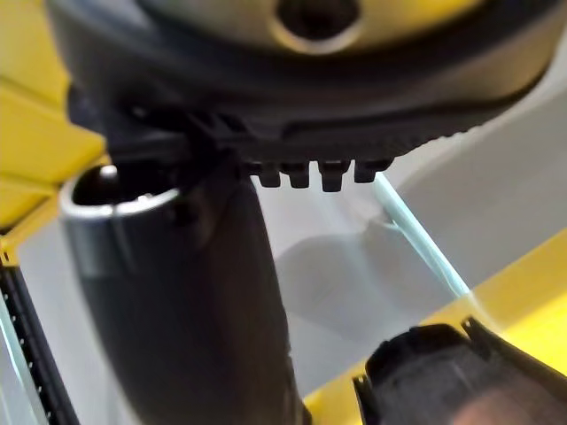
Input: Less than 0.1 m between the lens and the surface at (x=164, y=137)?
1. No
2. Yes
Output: 2. Yes
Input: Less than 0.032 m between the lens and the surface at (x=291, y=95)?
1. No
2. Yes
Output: 1. No
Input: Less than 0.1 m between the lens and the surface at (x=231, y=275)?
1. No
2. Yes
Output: 2. Yes
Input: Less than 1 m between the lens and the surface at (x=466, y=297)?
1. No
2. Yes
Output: 2. Yes
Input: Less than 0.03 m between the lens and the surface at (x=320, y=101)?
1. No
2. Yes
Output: 1. No
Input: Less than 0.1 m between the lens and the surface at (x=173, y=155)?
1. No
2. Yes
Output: 2. Yes
